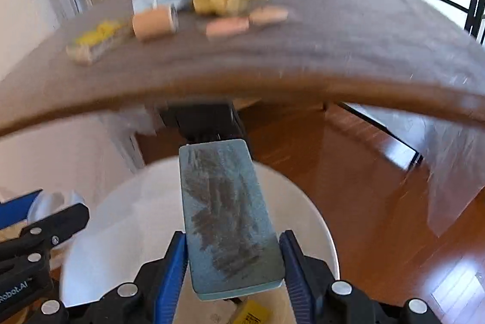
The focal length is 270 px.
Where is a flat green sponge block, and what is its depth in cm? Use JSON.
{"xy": [226, 214], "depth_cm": 12.3}
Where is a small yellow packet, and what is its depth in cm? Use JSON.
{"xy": [250, 322], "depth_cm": 37.9}
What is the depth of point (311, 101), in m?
0.151
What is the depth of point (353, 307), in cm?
6.6
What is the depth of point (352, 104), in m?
0.145
